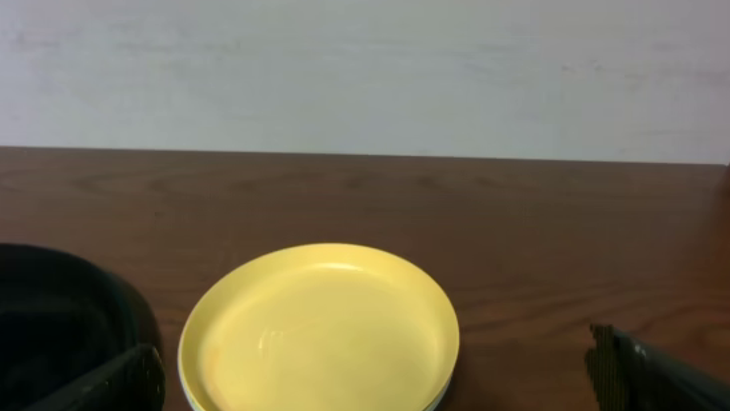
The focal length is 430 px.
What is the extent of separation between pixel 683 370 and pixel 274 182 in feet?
1.631

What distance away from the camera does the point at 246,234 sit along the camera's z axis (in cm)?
43.7

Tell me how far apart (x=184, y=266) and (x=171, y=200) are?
129 millimetres

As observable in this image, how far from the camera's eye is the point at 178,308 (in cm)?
34.0

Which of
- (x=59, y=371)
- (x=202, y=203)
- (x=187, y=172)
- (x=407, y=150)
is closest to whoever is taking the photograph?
(x=59, y=371)

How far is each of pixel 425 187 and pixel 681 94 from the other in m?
0.386

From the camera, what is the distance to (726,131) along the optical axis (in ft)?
2.029

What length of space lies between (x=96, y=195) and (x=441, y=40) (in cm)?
45.3

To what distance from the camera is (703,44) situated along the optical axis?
1.839ft

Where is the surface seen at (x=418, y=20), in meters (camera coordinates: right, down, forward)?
(0.066, -0.229, 0.540)

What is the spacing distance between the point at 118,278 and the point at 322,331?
0.626ft

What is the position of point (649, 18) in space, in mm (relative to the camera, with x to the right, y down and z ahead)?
(358, -236, 544)

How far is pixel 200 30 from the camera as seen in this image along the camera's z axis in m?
0.537

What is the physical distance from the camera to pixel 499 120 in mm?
605

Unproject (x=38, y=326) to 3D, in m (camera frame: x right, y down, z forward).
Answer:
(-0.240, 0.089, 0.314)

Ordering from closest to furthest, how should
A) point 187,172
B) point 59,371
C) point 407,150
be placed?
1. point 59,371
2. point 187,172
3. point 407,150

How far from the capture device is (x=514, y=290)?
14.80 inches

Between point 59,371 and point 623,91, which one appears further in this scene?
point 623,91

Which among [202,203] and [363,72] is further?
[363,72]

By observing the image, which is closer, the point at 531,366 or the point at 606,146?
the point at 531,366

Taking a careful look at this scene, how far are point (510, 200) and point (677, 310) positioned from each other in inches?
8.03

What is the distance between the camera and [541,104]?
0.595 metres

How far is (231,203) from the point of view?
0.490m
